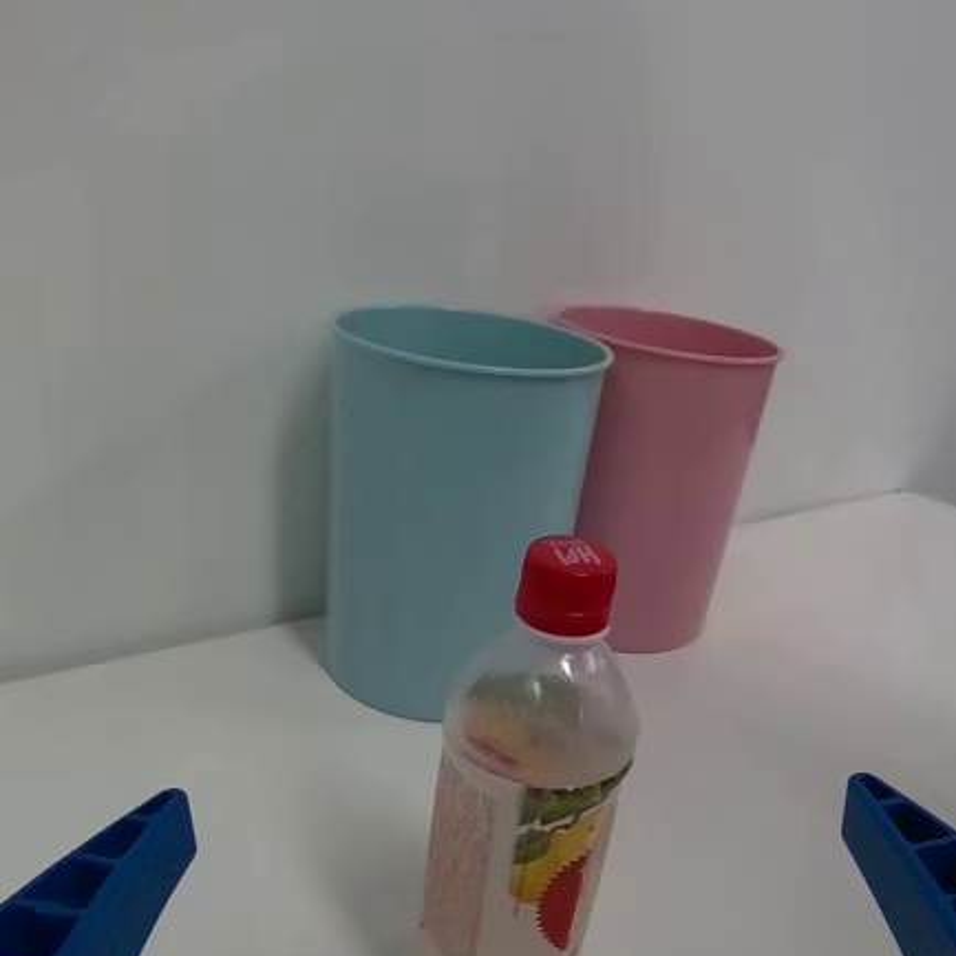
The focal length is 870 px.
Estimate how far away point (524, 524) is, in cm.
48.7
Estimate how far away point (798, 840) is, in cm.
47.9
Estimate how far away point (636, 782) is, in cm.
51.0
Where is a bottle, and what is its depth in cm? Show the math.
Location: (535, 758)
Edges: (438, 783), (611, 818)
Size in the image = √((611 - 438)² + (818 - 783)²) = 177 px
Actual size ≈ 6.1 cm
Distance = focal length × actual size / size in the image = 870 × 6.1 / 177 = 30.0 cm
